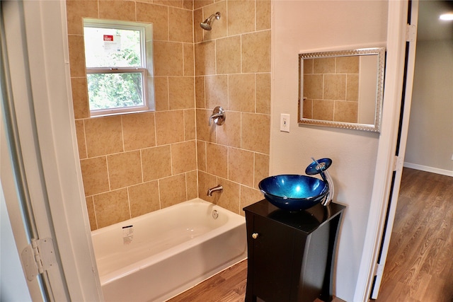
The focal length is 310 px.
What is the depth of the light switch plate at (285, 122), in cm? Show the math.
Edges: (285, 113), (284, 131)
Actual span ≈ 13.7 cm
Span in pixels = √((285 − 284)² + (131 − 113)²) = 18 px
Depth = focal length × actual span ÷ span in pixels = 310 × 13.7 ÷ 18 = 235.9 cm
